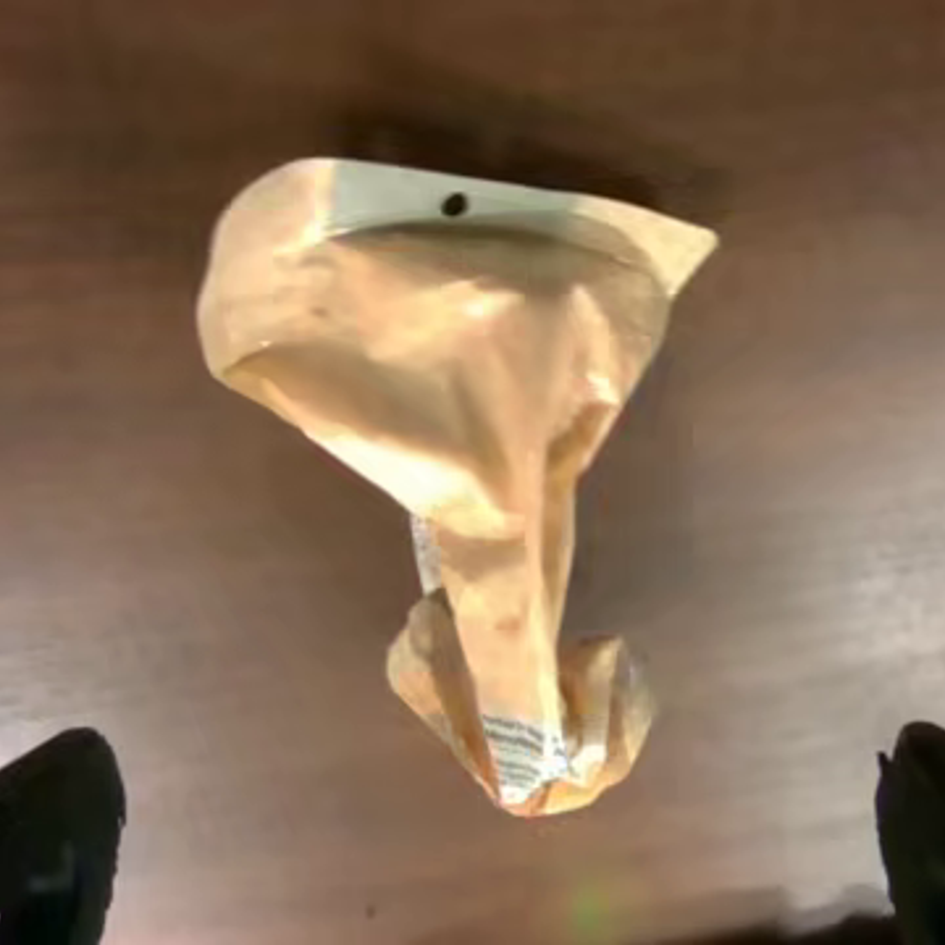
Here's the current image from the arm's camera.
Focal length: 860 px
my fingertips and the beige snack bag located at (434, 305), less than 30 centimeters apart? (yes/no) yes
